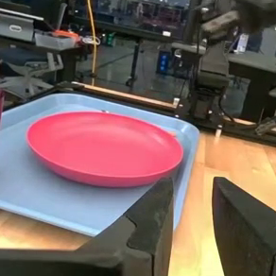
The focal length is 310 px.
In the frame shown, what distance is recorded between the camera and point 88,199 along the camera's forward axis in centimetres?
41.7

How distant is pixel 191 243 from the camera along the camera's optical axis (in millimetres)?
375

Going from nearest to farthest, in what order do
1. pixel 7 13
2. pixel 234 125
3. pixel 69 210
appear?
pixel 69 210 → pixel 234 125 → pixel 7 13

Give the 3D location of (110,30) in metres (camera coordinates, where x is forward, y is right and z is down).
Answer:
(3.664, -0.313, -1.272)

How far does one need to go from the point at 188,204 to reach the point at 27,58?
335.5cm

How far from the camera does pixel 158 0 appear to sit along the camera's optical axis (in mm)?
3638

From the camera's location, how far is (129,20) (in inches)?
144.64

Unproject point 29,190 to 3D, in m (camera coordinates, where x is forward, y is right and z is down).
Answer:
(0.417, -0.142, 0.070)

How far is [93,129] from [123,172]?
152 millimetres

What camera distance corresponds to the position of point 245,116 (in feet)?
4.078

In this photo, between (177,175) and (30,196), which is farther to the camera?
(177,175)

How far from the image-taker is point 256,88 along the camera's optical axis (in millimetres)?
1208

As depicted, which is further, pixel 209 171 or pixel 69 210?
pixel 209 171

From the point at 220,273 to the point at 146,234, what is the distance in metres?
0.313

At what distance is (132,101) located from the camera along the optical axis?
0.828m

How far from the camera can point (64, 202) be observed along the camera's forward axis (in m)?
0.405

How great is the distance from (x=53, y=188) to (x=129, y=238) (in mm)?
387

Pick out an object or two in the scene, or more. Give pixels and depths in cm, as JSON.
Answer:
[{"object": "plate", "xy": [105, 148], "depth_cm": 55.8}]
